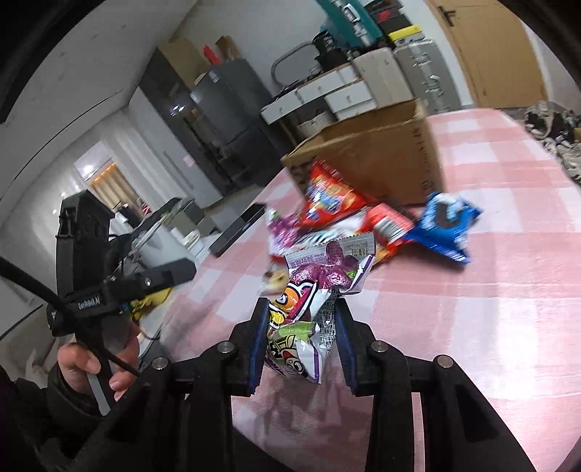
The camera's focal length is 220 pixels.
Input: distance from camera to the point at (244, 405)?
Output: Approx. 0.19 m
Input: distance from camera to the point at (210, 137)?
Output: Approx. 2.77 m
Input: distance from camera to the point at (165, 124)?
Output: Approx. 2.82 m
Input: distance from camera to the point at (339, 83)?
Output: Approx. 1.58 m
